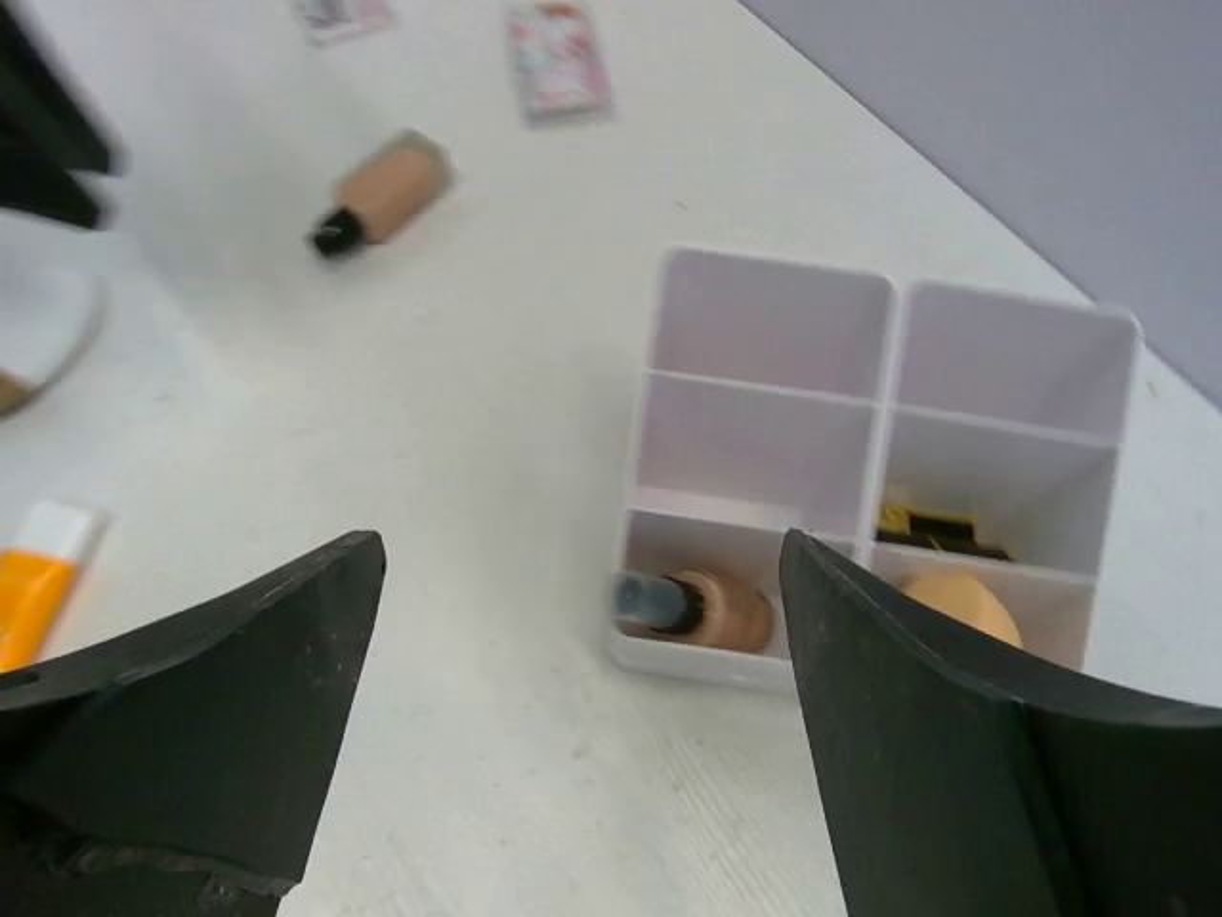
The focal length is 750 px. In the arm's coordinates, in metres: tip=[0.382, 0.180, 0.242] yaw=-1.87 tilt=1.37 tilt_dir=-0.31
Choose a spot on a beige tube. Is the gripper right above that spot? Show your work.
Beige tube: pixel (384, 191)
Spot straight below the gripper: (575, 727)
Error right in the image ≈ -0.124 m
Error up in the image ≈ 0.299 m
Image right, in the arm's axes = (cos(yaw), sin(yaw)) = (cos(-1.87), sin(-1.87)) = (-0.295, -0.956)
Image up, in the arm's axes = (-sin(yaw), cos(yaw)) = (0.956, -0.295)
Move = error right · image right + error up · image up = -0.124 · (-0.295, -0.956) + 0.299 · (0.956, -0.295) = (0.322, 0.030) m
Goal = tip + move = (0.382, 0.180) + (0.322, 0.030) = (0.704, 0.210) m
Distance to move = √(0.322² + 0.030²) = 0.323 m
Lined up (within 0.02 m)? 0.323 ≥ 0.02, so no
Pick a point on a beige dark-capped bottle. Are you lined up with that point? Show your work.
Beige dark-capped bottle: pixel (711, 608)
Spot straight below the gripper: (575, 727)
Error right in the image ≈ 0.054 m
Error up in the image ≈ 0.039 m
Image right, in the arm's axes = (cos(yaw), sin(yaw)) = (cos(-1.87), sin(-1.87)) = (-0.295, -0.956)
Image up, in the arm's axes = (-sin(yaw), cos(yaw)) = (0.956, -0.295)
Move = error right · image right + error up · image up = 0.054 · (-0.295, -0.956) + 0.039 · (0.956, -0.295) = (0.021, -0.063) m
Goal = tip + move = (0.382, 0.180) + (0.021, -0.063) = (0.403, 0.117) m
Distance to move = √(0.021² + (-0.063)²) = 0.066 m
Lined up (within 0.02 m)? 0.066 ≥ 0.02, so no
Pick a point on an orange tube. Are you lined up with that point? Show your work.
Orange tube: pixel (39, 579)
Spot straight below the gripper: (575, 727)
Error right in the image ≈ -0.256 m
Error up in the image ≈ 0.060 m
Image right, in the arm's axes = (cos(yaw), sin(yaw)) = (cos(-1.87), sin(-1.87)) = (-0.295, -0.956)
Image up, in the arm's axes = (-sin(yaw), cos(yaw)) = (0.956, -0.295)
Move = error right · image right + error up · image up = -0.256 · (-0.295, -0.956) + 0.060 · (0.956, -0.295) = (0.133, 0.227) m
Goal = tip + move = (0.382, 0.180) + (0.133, 0.227) = (0.515, 0.407) m
Distance to move = √(0.133² + 0.227²) = 0.263 m
Lined up (within 0.02 m)? 0.263 ≥ 0.02, so no
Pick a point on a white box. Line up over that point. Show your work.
White box: pixel (774, 321)
Spot straight below the gripper: (575, 727)
Error right in the image ≈ 0.080 m
Error up in the image ≈ 0.151 m
Image right, in the arm's axes = (cos(yaw), sin(yaw)) = (cos(-1.87), sin(-1.87)) = (-0.295, -0.956)
Image up, in the arm's axes = (-sin(yaw), cos(yaw)) = (0.956, -0.295)
Move = error right · image right + error up · image up = 0.080 · (-0.295, -0.956) + 0.151 · (0.956, -0.295) = (0.121, -0.121) m
Goal = tip + move = (0.382, 0.180) + (0.121, -0.121) = (0.503, 0.059) m
Distance to move = √(0.121² + (-0.121)²) = 0.171 m
Lined up already (within 0.02 m)? 0.171 ≥ 0.02, so no
